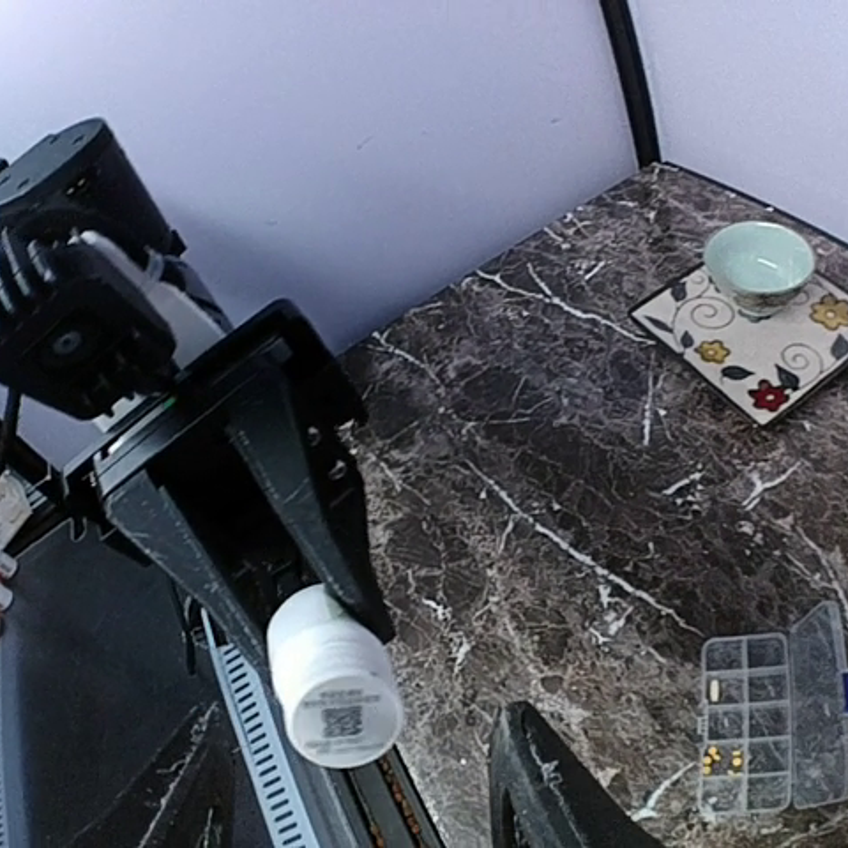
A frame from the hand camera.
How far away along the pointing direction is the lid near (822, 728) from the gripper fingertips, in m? The approach-axis offset between the TCP and the lid near (822, 728) is 0.115 m.
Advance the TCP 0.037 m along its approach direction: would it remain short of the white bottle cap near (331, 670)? No
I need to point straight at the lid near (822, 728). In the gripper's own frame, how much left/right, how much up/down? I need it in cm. The in-plane displacement from the gripper axis to the lid near (822, 728) amounts to 31.6 cm to the right and 22.7 cm down.
